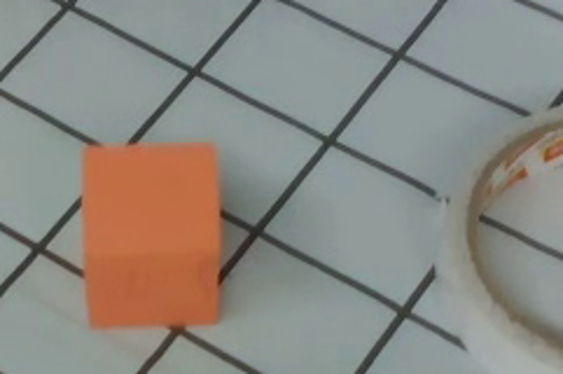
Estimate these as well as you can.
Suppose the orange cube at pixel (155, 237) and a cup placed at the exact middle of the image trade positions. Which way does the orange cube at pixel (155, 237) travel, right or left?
Right.
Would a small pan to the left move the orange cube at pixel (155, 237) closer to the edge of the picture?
No.
